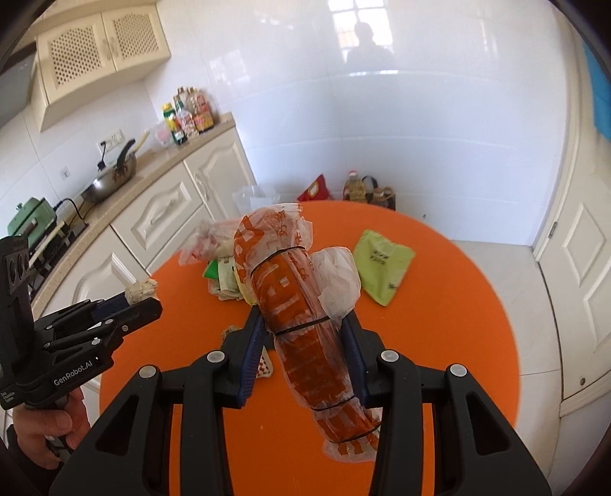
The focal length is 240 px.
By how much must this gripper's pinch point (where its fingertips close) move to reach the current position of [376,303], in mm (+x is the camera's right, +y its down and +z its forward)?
(84, 21, 117)

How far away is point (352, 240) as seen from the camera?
1.070 ft

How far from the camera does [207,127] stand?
1025mm

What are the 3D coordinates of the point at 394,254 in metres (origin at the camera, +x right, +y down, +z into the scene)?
(0.110, 0.003, 0.259)

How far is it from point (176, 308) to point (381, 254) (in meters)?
0.295

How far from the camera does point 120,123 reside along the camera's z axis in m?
0.959

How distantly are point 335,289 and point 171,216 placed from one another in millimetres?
915

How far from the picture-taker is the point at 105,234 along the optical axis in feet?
1.886

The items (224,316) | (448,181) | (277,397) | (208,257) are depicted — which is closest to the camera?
(277,397)

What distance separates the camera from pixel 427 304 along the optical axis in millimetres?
227

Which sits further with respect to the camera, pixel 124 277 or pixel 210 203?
pixel 210 203

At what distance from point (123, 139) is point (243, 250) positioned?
154.4 cm

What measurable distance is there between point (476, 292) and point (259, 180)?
51.41 inches

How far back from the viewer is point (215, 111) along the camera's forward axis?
1080 mm

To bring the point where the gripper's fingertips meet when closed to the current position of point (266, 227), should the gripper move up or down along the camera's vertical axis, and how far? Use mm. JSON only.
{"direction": "up", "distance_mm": 49}

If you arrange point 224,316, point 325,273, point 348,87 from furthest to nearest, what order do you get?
point 348,87 > point 224,316 > point 325,273

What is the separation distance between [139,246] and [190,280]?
547 millimetres

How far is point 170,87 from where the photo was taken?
1016 millimetres

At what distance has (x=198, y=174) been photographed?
942 millimetres

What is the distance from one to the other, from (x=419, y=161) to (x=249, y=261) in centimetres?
111.3

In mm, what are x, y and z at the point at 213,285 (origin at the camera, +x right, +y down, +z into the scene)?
(-117, 46, 304)

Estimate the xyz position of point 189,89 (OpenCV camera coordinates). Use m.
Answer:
(-0.573, -0.850, 0.913)

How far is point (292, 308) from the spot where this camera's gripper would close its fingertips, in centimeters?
3.0

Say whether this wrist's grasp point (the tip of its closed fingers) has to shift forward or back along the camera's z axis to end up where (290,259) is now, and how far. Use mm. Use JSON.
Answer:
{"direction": "back", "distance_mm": 20}

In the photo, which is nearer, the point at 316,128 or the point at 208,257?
the point at 208,257

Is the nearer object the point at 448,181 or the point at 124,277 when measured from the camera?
the point at 124,277

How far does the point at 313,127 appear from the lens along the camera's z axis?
40.12 inches
